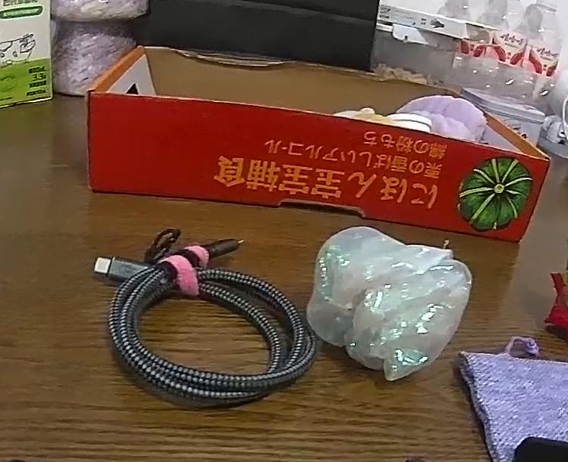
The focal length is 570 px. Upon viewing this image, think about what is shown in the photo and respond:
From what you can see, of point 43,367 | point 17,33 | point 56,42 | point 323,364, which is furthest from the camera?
point 56,42

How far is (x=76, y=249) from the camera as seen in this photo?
0.997 ft

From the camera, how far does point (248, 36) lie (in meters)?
0.62

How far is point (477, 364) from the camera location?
0.25 meters

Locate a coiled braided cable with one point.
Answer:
(211,336)

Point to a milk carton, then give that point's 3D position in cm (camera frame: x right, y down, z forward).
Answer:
[13, 11], at (-27.8, -24.7, 52.5)

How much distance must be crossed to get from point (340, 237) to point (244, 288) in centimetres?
6.0

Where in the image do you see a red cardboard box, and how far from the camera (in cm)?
(294, 178), 38.0 cm

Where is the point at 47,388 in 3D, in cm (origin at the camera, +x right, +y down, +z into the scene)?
(-9.4, 6.1, 20.4)

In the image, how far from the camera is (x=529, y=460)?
0.18 m

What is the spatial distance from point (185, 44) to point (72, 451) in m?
0.53

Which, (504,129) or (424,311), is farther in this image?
(504,129)

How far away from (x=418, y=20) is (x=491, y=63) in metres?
0.16

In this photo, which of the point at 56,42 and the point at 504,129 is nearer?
the point at 504,129

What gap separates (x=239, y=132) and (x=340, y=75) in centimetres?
24.9

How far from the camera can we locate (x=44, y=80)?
0.58 metres

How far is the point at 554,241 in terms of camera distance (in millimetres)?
441

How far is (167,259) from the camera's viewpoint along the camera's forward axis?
0.856ft

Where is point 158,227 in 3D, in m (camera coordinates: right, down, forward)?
(-0.076, -0.003, 0.342)

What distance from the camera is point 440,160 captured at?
1.243ft
